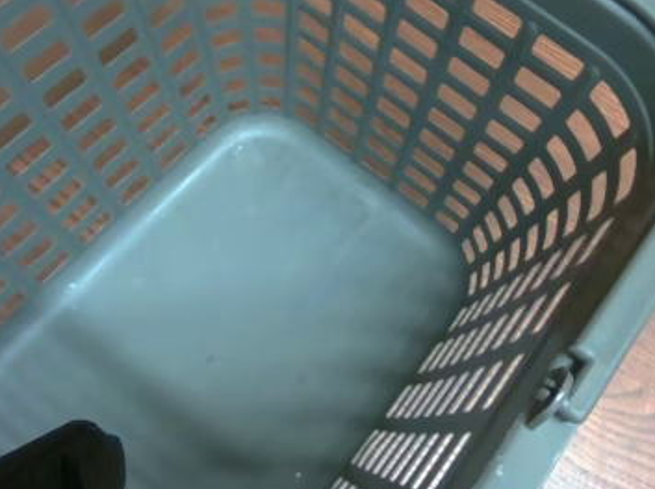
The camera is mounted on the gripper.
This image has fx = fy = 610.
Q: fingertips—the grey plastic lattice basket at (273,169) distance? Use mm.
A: 396 mm
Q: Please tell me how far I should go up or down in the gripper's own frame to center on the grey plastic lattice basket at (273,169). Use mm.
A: 82 mm down
